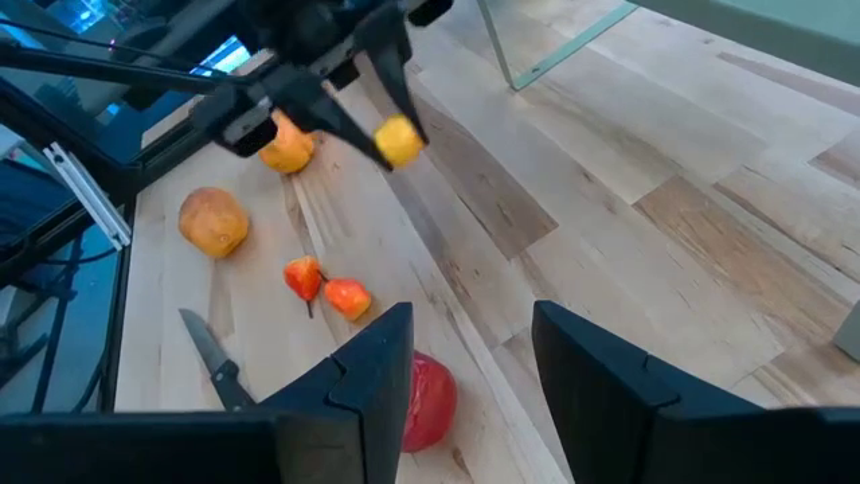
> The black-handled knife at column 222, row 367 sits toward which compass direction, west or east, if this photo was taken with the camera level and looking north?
West
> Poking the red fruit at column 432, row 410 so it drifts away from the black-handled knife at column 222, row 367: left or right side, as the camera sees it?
Left
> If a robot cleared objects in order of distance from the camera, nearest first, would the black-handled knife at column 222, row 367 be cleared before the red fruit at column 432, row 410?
No
